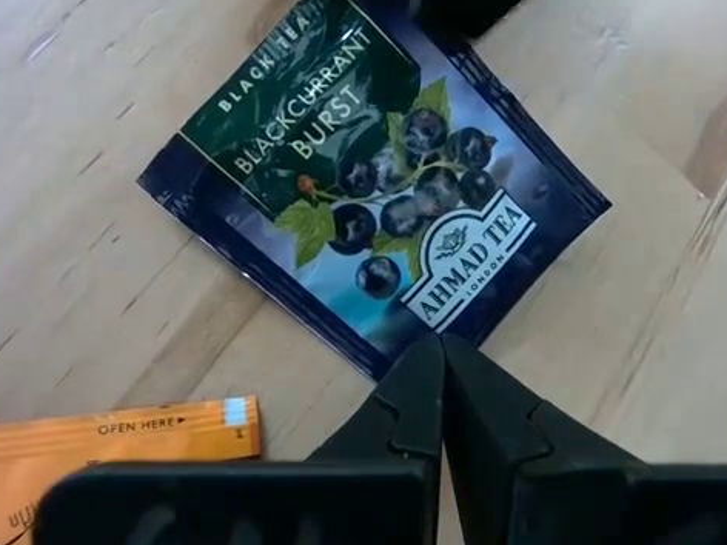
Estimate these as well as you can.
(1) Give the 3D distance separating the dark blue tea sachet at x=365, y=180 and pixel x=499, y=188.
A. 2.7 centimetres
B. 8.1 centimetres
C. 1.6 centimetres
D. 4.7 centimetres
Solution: A.
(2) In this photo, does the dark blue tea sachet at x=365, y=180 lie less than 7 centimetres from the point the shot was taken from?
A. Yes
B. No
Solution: B.
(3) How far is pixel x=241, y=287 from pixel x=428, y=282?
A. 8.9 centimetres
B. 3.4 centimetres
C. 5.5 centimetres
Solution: B.
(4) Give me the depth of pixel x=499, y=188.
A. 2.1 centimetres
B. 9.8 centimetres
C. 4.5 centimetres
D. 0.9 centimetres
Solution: B.
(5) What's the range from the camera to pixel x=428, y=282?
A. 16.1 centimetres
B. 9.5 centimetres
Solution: B.
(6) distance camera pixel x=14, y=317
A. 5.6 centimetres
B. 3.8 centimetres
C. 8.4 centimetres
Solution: C.
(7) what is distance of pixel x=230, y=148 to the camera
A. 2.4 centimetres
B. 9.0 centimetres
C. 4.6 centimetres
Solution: B.
